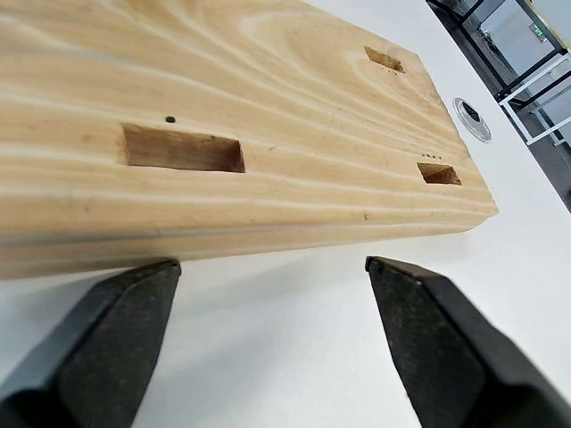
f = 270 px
Would the point at 40,65 be more than 5.9 inches from the camera in this shot? (Y/N) Answer: N
Could you check which is nearer to the camera, the point at 248,244 or the point at 467,206? Answer: The point at 248,244
What's the camera's distance to the point at 14,261? Report lengths in inches. Answer: 2.7 inches
Now find how far the point at 40,65 is from the point at 247,37. Report lengths in inches. Answer: 3.1 inches
